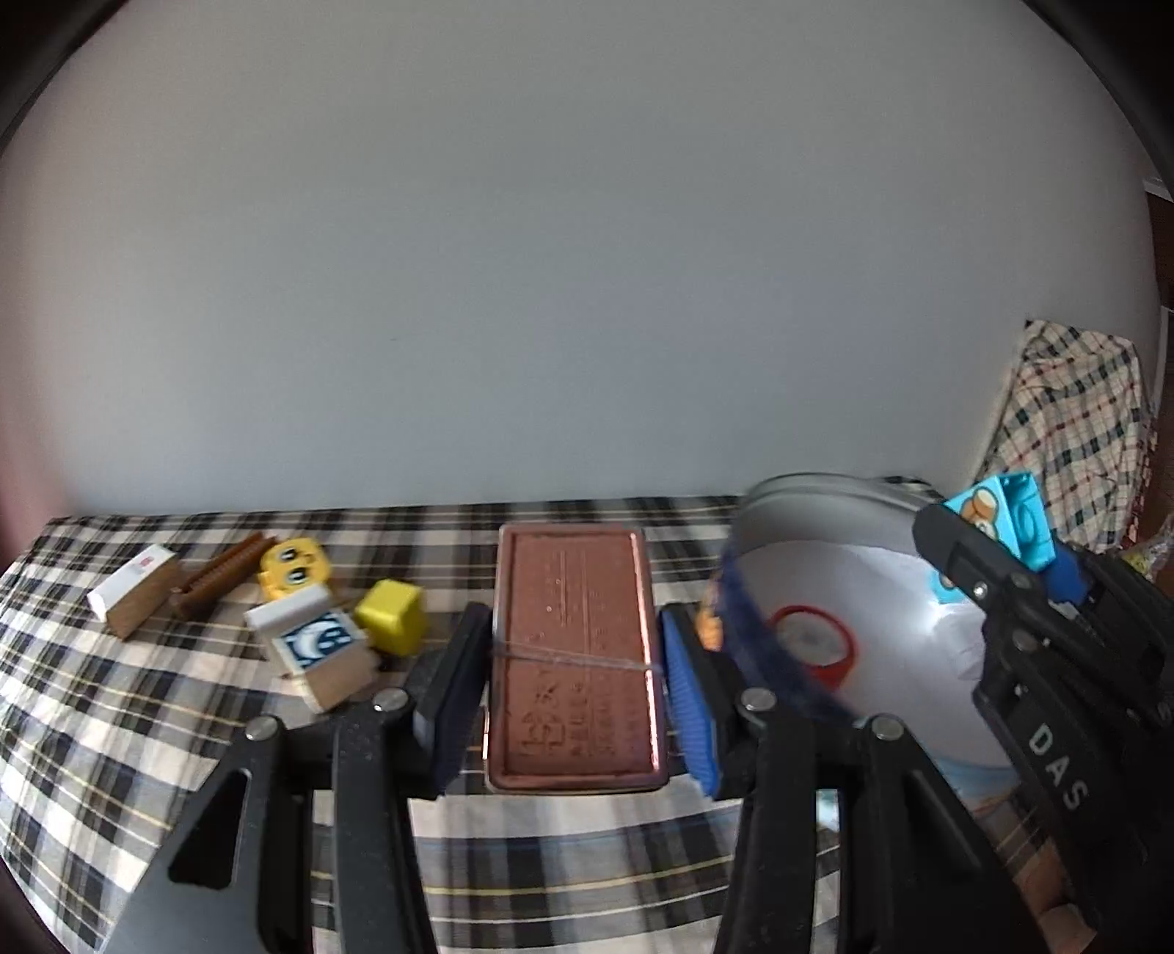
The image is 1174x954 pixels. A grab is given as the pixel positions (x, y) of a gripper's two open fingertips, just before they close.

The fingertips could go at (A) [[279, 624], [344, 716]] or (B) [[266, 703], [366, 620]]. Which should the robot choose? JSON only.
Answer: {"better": "A", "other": "blocked"}

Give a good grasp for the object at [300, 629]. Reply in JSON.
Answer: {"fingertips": [[240, 665], [369, 610]]}

